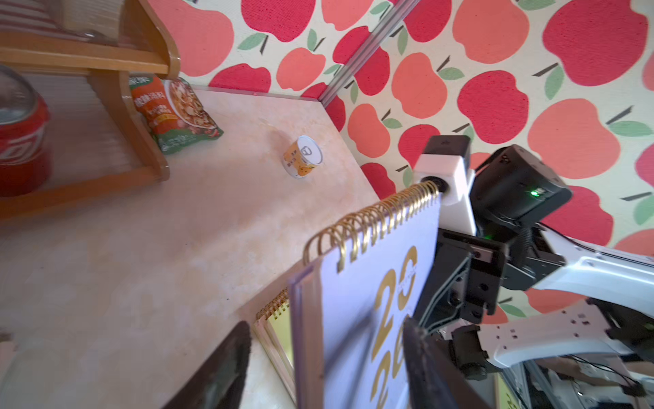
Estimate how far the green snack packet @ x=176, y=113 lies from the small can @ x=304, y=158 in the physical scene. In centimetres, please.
23.6 cm.
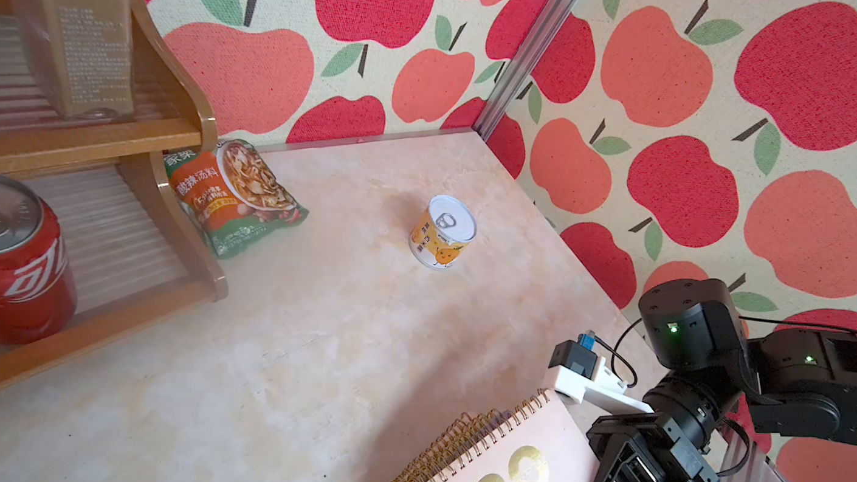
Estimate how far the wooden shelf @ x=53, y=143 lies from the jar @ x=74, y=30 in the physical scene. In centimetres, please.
5.8 cm.
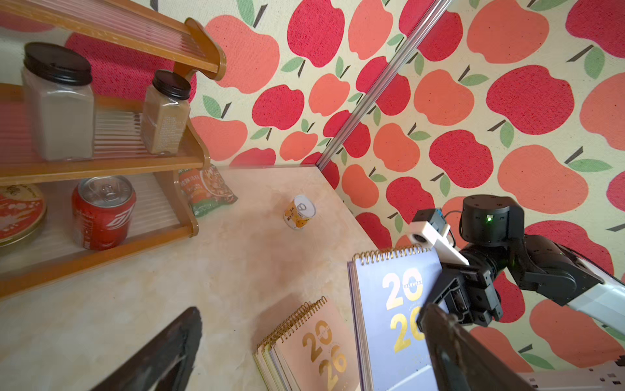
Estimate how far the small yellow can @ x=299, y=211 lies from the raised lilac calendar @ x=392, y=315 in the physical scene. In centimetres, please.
36.9 cm.
